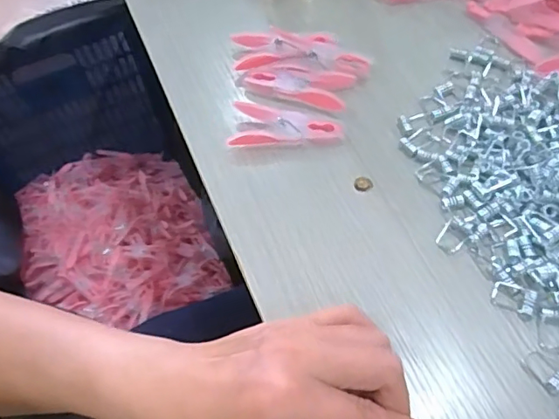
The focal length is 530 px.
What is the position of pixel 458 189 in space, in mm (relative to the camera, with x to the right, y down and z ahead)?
(114, -12, 338)

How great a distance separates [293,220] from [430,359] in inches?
4.62

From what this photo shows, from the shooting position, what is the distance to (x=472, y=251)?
0.32 metres

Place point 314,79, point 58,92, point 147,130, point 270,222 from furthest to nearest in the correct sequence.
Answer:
point 147,130
point 58,92
point 314,79
point 270,222

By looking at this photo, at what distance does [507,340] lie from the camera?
28.9 cm

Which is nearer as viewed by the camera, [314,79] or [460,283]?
[460,283]

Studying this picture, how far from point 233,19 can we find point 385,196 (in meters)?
0.23

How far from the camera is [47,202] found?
1.05 meters

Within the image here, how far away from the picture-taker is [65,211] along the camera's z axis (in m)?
1.02

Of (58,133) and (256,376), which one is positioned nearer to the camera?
(256,376)

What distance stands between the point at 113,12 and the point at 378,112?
0.80 metres

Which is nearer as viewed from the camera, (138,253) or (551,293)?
(551,293)

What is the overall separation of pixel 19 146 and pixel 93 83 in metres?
0.21

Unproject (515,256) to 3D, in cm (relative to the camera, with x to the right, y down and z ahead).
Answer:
(13.7, 2.7, 30.9)

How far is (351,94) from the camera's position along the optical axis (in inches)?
15.58

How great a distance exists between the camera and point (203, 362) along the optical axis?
0.27 meters

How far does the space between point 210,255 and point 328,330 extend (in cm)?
72.1

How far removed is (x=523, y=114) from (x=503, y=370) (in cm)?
17.4

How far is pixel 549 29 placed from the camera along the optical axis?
1.315 ft

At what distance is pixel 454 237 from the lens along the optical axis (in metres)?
0.32

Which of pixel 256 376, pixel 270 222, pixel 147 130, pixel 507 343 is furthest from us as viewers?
pixel 147 130

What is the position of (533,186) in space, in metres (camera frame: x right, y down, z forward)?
(0.155, -0.014, 0.325)

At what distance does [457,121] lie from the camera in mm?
364
